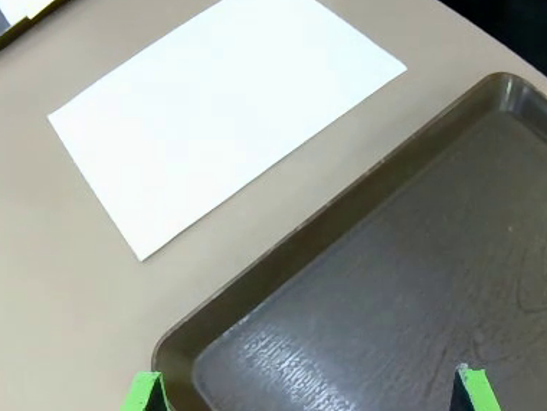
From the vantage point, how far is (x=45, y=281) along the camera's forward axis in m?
0.456

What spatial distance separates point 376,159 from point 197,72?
0.214 meters

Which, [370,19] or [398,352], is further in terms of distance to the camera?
[370,19]

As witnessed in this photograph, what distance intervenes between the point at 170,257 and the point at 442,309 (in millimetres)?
223

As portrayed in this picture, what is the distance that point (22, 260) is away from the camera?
1.556ft

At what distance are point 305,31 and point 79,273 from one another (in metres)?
0.323

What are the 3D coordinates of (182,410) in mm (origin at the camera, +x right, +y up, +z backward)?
(-68, -148, -359)

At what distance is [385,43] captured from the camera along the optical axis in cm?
48.5

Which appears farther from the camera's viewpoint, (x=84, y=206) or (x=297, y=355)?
(x=84, y=206)

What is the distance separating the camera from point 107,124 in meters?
0.525

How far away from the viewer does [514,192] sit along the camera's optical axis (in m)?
0.384

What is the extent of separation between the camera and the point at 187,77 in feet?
1.725

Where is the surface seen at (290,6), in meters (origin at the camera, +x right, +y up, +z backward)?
(0.017, 0.215, -0.540)

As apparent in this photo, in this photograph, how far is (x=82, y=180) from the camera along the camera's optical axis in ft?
1.634

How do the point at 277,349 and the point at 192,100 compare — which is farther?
the point at 192,100

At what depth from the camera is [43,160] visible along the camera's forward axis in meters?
0.528

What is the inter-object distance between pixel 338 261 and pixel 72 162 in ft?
0.972

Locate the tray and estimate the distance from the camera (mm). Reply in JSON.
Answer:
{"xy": [462, 281], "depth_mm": 363}
